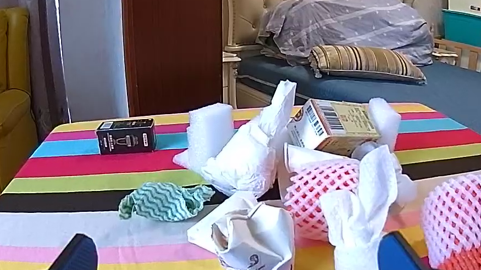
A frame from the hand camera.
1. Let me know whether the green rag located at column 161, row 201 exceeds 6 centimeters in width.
No
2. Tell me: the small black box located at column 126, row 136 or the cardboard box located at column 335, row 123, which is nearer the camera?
The cardboard box, it seems.
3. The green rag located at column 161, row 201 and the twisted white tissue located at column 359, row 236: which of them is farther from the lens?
That would be the green rag.
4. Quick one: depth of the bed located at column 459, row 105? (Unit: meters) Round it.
Looks like 1.13 meters.
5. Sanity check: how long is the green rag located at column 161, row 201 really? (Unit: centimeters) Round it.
around 8 centimeters
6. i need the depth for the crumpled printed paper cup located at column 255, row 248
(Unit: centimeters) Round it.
It's 22 centimeters away.
